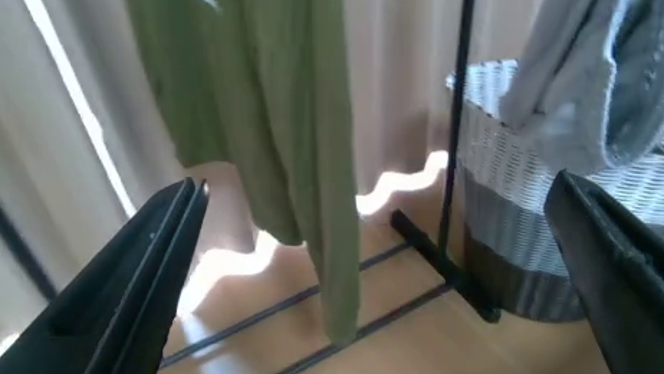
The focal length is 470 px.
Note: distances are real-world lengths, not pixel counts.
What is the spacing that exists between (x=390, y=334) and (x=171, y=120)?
62.2 cm

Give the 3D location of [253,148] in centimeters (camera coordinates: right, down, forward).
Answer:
(-10.4, -5.1, 63.0)

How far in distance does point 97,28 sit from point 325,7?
497 mm

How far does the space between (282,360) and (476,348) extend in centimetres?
40.8

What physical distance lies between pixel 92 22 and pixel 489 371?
0.94 metres

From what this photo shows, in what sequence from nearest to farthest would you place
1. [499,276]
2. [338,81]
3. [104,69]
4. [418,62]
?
[338,81] < [104,69] < [499,276] < [418,62]

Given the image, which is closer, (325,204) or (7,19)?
(325,204)

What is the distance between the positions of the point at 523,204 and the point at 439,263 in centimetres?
33.3

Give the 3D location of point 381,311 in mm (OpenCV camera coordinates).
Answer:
(110, 279, 1051)

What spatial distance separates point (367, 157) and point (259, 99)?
68.1 cm

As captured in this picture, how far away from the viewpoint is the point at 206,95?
0.71 m

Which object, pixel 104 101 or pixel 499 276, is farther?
pixel 499 276

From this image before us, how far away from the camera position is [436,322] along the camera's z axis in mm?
1020

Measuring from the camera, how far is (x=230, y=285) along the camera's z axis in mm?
1139

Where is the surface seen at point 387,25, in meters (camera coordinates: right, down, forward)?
(0.120, -0.355, 1.048)

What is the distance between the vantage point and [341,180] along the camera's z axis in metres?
0.50

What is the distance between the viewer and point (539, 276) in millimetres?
915

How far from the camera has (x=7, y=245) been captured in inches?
23.08

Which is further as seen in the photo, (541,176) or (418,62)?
(418,62)

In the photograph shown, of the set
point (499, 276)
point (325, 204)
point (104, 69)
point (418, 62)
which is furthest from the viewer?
point (418, 62)

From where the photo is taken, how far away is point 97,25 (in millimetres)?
741

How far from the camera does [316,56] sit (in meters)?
0.44

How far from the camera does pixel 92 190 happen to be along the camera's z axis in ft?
2.86
